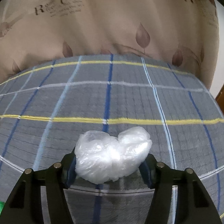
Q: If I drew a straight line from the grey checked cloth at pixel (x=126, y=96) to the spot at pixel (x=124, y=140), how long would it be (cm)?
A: 14 cm
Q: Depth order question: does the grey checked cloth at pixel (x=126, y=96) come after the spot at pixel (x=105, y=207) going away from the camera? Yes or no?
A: yes
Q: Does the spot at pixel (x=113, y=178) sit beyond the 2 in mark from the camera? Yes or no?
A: yes
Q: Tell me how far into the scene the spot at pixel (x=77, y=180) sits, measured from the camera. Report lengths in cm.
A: 11 cm
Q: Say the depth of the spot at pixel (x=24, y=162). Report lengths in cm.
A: 12 cm
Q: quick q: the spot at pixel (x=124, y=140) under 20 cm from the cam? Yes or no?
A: yes
